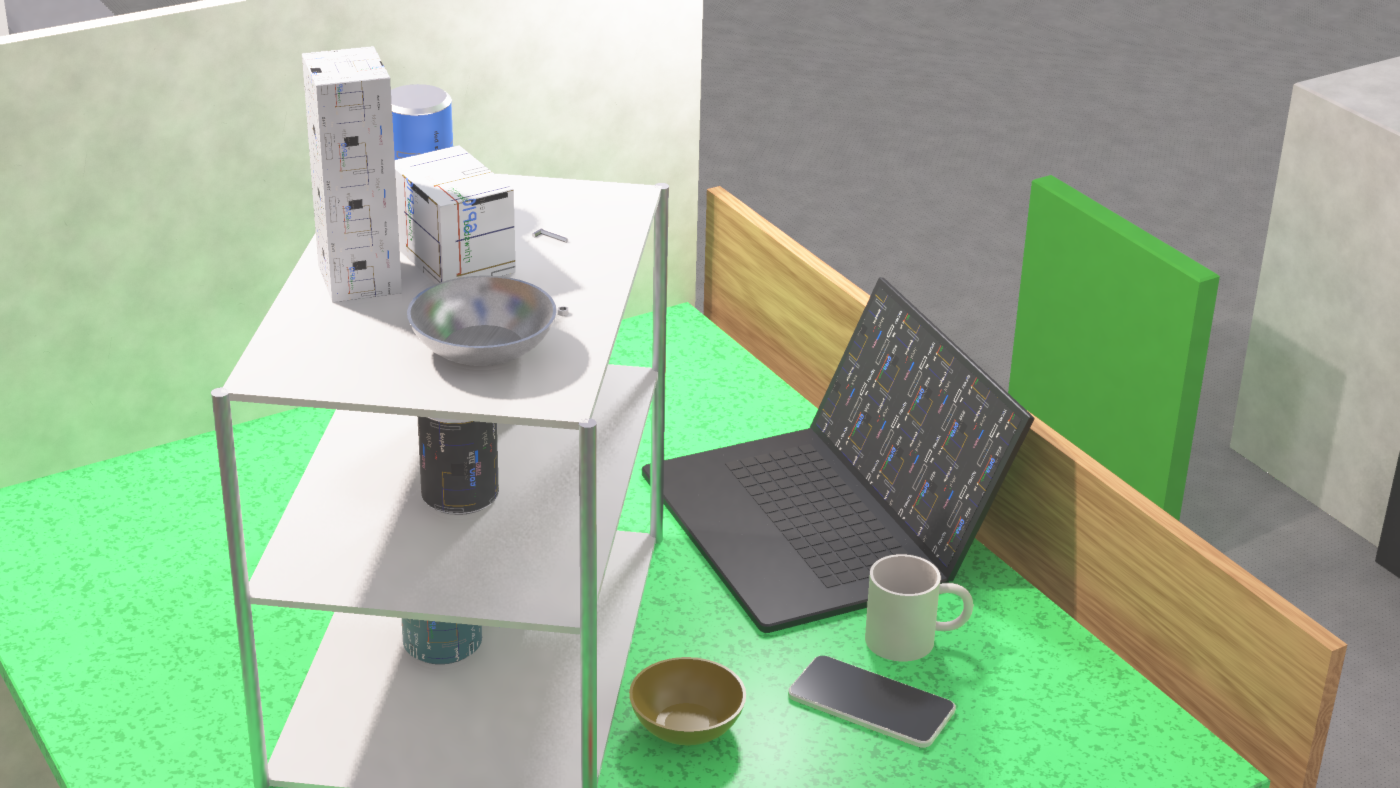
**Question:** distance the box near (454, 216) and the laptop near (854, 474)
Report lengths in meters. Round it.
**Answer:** Straight line: 0.7m.

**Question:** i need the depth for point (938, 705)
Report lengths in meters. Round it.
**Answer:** Around 2.2m.

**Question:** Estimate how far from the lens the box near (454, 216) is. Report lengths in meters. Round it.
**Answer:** 2.0m, roughly.

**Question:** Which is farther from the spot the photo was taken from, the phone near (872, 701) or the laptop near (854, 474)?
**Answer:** The laptop is more distant.

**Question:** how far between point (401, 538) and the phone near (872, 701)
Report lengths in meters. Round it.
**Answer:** About 0.5m.

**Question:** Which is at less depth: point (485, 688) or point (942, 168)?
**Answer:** It looks like point (485, 688) is nearer.

